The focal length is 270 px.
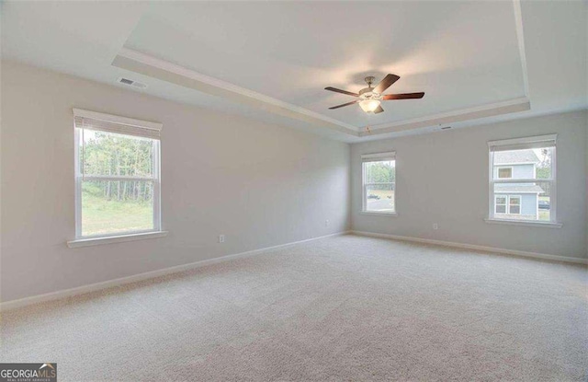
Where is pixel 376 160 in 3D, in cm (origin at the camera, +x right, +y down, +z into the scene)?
(210, -77, 686)

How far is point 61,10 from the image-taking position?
78.1 inches

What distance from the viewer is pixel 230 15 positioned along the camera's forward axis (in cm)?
226

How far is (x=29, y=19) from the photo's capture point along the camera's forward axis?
6.83 feet

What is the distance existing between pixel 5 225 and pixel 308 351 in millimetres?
3186

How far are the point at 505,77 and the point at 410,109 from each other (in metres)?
1.58

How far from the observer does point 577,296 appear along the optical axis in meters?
2.97

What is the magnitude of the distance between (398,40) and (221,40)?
1.72m

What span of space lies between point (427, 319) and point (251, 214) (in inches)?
128

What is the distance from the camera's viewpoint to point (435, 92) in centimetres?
404

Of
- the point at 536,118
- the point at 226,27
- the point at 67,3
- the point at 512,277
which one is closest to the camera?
the point at 67,3

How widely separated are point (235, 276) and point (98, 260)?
1.66 m

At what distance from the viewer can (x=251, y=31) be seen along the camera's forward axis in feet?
8.14

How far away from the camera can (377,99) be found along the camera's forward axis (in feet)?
11.6

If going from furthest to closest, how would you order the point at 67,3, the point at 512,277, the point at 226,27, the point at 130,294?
the point at 512,277 > the point at 130,294 > the point at 226,27 > the point at 67,3

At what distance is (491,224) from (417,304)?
3481 millimetres

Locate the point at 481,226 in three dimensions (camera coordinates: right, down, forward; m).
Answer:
(3.70, 0.71, 5.29)

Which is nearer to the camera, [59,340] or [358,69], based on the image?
[59,340]

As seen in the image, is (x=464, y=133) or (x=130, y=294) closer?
(x=130, y=294)

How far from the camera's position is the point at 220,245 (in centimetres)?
445

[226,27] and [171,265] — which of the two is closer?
[226,27]

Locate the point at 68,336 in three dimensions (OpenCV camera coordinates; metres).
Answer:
(-1.85, 1.19, 2.20)

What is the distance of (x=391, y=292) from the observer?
3.16 meters
